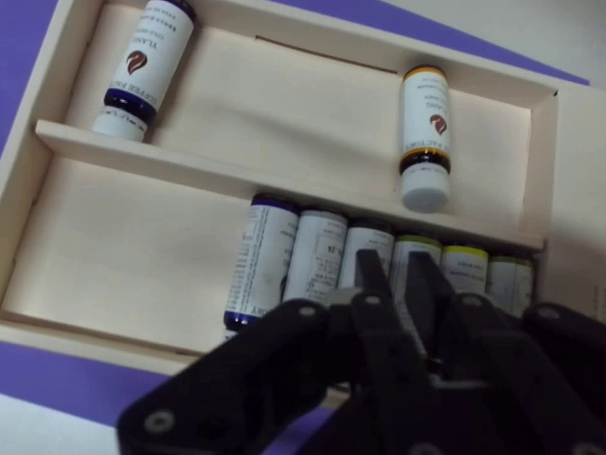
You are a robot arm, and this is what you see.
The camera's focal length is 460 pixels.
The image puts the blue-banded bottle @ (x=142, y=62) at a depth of 22 centimeters.
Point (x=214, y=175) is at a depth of 21 centimeters.
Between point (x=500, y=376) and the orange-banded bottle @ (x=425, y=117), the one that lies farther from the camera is the orange-banded bottle @ (x=425, y=117).
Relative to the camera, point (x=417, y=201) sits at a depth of 22 centimeters.
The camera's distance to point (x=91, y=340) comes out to 20 centimeters.
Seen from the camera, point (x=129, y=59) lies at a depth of 22 centimeters.
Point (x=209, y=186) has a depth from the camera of 23 centimeters.
